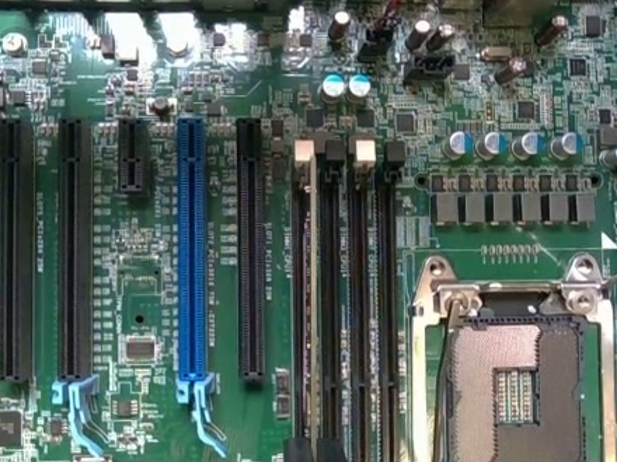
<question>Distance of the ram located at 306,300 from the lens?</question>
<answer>19.9 centimeters</answer>
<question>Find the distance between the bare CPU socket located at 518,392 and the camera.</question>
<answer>20.5 centimeters</answer>
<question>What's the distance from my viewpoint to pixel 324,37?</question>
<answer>20.9 centimeters</answer>
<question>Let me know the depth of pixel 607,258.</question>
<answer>21.4 centimeters</answer>
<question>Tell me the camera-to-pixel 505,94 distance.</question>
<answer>21.5 centimeters</answer>
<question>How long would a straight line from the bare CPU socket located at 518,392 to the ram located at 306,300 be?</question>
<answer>8.5 centimeters</answer>
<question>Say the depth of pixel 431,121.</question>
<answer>21.1 centimeters</answer>
